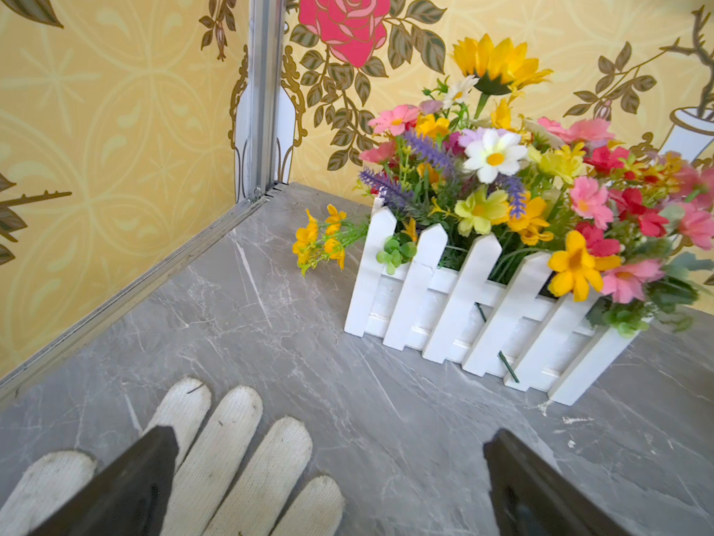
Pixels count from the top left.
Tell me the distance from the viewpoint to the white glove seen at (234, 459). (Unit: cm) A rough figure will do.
Estimated at 19 cm.
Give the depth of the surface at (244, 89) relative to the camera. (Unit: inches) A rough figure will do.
About 18 in.
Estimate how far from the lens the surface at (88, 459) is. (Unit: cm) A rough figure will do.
Approximately 17 cm.
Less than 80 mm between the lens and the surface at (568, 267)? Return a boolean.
False
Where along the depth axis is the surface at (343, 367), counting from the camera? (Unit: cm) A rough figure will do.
Depth: 27 cm.
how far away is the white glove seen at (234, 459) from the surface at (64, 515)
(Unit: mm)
Estimated: 147 mm.
